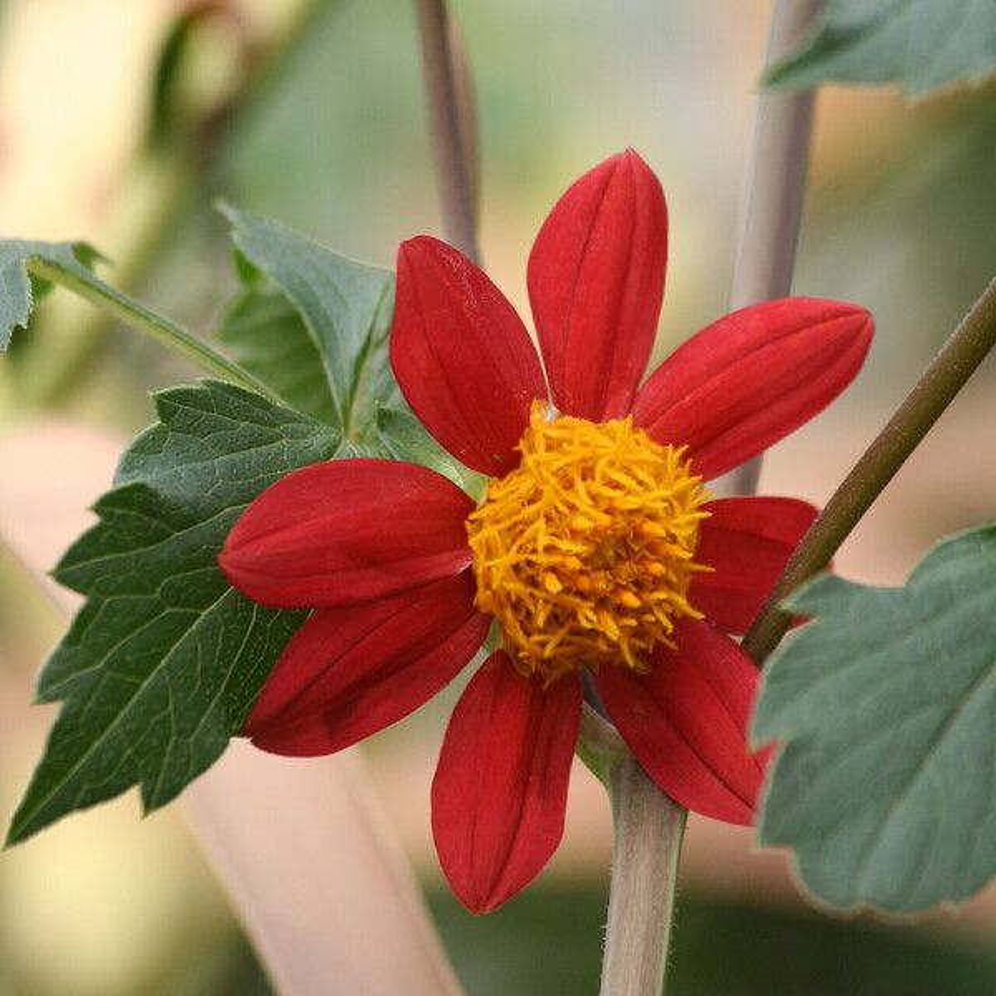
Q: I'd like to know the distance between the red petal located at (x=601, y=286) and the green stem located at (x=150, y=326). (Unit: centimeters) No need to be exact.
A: 5
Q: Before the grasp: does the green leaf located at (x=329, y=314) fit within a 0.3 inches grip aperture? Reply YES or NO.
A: NO.
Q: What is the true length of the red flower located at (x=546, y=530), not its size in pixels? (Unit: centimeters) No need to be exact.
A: 7
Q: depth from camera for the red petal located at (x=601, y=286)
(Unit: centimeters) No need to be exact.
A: 22
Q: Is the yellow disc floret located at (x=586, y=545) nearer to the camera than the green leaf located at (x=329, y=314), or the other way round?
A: yellow disc floret
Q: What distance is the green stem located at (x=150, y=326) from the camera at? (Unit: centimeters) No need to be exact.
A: 23
